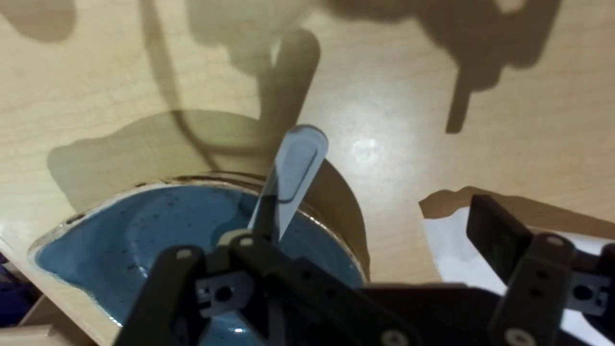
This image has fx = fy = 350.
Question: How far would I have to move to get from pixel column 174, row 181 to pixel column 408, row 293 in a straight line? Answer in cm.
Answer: approx 12.3 centimeters

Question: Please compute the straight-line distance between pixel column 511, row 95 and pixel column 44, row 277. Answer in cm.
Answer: About 35.3 centimeters, straight-line.

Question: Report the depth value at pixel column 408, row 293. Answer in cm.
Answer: Pixel column 408, row 293 sits about 9.4 centimeters away.

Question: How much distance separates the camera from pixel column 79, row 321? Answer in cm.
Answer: Depth: 31.7 centimeters.

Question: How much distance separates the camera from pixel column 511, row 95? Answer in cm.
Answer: I'd say 17.0 centimeters.

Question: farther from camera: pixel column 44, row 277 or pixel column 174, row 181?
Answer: Probably pixel column 44, row 277.

